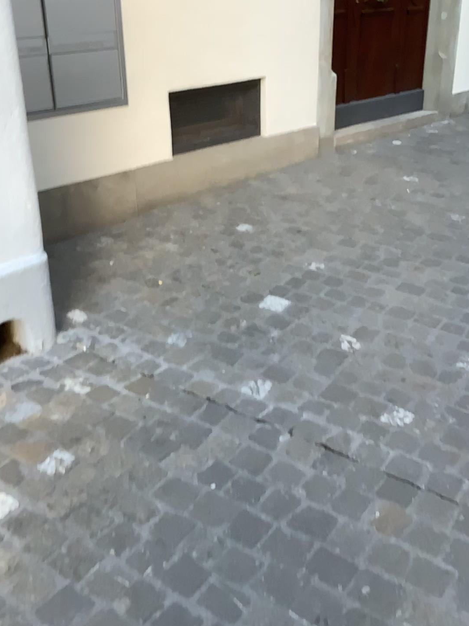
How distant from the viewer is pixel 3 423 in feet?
7.18

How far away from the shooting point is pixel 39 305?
2492mm

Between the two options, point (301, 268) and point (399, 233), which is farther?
point (399, 233)

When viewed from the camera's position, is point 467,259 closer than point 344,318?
No

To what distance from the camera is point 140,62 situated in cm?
352

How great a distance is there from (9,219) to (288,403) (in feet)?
3.63

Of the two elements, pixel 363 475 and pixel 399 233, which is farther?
pixel 399 233

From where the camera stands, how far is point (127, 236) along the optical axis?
11.6ft

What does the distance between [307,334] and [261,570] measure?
1.14m

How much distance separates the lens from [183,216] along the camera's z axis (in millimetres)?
3790

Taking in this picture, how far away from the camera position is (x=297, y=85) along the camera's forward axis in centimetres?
447

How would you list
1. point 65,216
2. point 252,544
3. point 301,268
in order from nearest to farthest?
point 252,544 → point 301,268 → point 65,216

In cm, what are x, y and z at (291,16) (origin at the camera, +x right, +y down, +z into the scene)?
(36, -184, 423)

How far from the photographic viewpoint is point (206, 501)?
1873mm

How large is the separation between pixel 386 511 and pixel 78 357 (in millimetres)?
1242

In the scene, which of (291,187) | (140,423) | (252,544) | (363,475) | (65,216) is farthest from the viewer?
(291,187)

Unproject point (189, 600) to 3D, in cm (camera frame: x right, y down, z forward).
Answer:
(-10, 63, 160)

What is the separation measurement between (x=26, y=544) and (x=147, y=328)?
1126mm

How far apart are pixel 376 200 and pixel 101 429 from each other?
2441 millimetres

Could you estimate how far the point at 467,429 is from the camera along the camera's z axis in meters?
2.14

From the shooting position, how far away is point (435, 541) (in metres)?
1.75

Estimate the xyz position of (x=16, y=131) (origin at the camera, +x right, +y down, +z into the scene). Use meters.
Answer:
(-0.73, -0.60, 2.29)

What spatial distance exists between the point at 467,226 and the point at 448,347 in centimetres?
129
